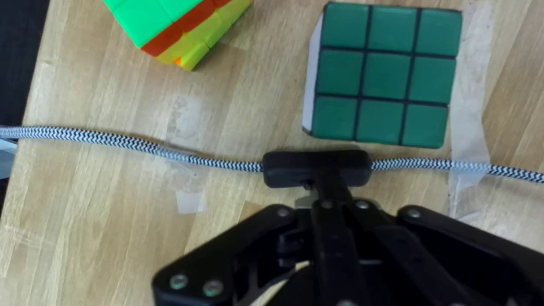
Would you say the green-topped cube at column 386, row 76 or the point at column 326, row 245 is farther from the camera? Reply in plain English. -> In terms of distance to the camera, between the green-topped cube at column 386, row 76 and the point at column 326, row 245 the larger belongs to the green-topped cube at column 386, row 76.
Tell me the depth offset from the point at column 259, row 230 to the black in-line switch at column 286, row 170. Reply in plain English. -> Taking the point at column 259, row 230 as the reference, the black in-line switch at column 286, row 170 is farther away by 58 mm.
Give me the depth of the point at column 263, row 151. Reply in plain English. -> The point at column 263, row 151 appears at a camera distance of 186 mm.
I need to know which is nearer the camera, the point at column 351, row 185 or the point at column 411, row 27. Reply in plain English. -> Between the point at column 351, row 185 and the point at column 411, row 27, the one more in the foreground is the point at column 411, row 27.
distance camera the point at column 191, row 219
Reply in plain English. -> The camera sees the point at column 191, row 219 at a depth of 192 mm.
